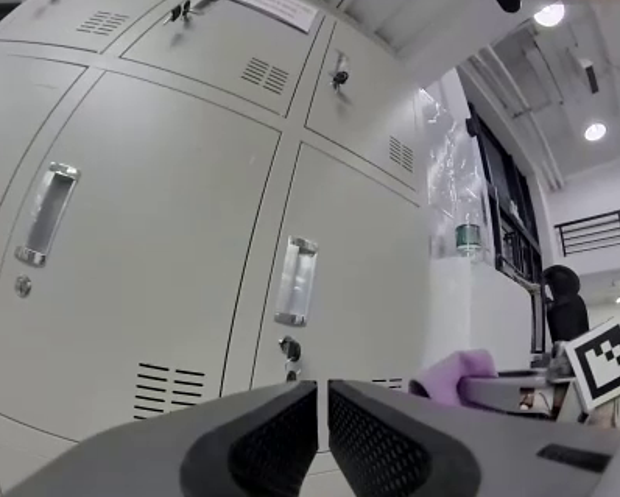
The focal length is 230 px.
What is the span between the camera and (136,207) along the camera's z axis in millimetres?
218

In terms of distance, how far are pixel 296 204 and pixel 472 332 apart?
37.2cm

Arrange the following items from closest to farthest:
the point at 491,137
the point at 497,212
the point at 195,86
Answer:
the point at 195,86, the point at 497,212, the point at 491,137

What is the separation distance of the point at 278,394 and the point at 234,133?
30.3 cm

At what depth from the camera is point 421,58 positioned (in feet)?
3.73

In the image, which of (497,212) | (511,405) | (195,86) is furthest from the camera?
(497,212)

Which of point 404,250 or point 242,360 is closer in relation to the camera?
point 242,360

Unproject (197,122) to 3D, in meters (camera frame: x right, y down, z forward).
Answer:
(-0.143, -0.160, 0.266)

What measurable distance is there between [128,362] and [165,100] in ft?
1.00

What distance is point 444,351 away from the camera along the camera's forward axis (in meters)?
0.37

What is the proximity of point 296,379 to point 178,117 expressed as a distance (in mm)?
353

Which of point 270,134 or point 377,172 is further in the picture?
point 377,172

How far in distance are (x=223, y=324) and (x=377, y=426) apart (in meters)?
0.21

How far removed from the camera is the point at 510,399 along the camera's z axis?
0.533 ft

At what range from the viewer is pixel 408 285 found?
0.38 metres

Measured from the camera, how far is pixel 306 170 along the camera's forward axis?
1.072 ft

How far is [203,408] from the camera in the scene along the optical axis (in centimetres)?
7.3

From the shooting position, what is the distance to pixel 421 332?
37.2 cm

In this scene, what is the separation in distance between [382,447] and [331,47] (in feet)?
2.07

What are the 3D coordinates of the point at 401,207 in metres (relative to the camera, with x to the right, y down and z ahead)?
(0.165, -0.075, 0.409)

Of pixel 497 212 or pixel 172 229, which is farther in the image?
pixel 497 212

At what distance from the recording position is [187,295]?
0.741 ft

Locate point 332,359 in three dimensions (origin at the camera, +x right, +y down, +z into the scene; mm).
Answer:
(28, 143, 285)
